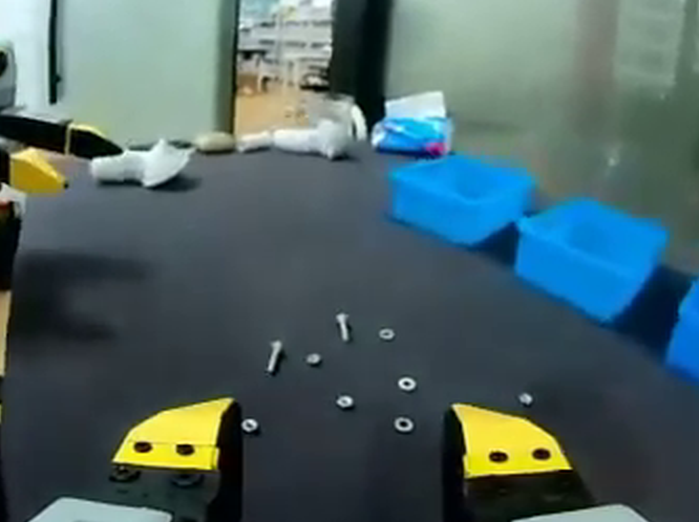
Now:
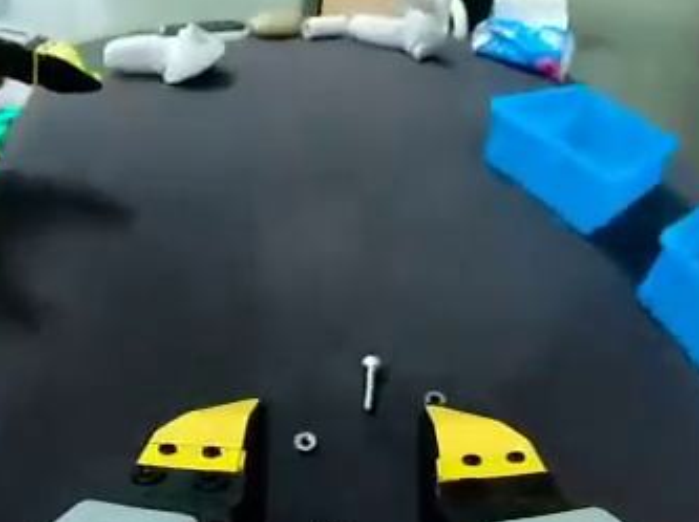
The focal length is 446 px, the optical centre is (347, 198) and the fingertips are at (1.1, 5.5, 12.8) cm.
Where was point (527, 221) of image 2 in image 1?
[431, 251]
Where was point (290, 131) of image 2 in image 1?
[247, 213]
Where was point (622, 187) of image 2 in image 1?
[493, 208]
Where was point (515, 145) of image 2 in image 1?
[413, 199]
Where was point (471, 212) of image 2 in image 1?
[389, 254]
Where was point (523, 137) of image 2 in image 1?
[419, 192]
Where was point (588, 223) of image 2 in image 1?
[472, 238]
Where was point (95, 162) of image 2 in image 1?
[102, 243]
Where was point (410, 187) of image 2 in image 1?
[342, 237]
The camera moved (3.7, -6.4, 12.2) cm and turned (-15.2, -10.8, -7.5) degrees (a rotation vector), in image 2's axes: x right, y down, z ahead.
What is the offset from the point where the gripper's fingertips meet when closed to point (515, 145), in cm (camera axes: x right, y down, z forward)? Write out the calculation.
In image 1: (413, 199)
Lens distortion: too large to triangulate
Depth by eye ≈ 31.3 cm
Right of the camera ≈ 12.5 cm
Down from the camera ≈ -3.9 cm
Offset = (right, down, depth) - fingertips = (12.5, -3.9, 31.3) - (1.1, 5.5, 12.8) = (11.4, -9.4, 18.5) cm
If I closed now, would that point be between the fingertips? no
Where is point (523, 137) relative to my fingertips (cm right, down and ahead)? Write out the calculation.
In image 1: (419, 192)
Lens distortion: too large to triangulate
Depth by eye ≈ 30.4 cm
Right of the camera ≈ 12.8 cm
Down from the camera ≈ -4.4 cm
Offset = (right, down, depth) - fingertips = (12.8, -4.4, 30.4) - (1.1, 5.5, 12.8) = (11.7, -9.9, 17.6) cm
If I closed now, would that point be between the fingertips? no
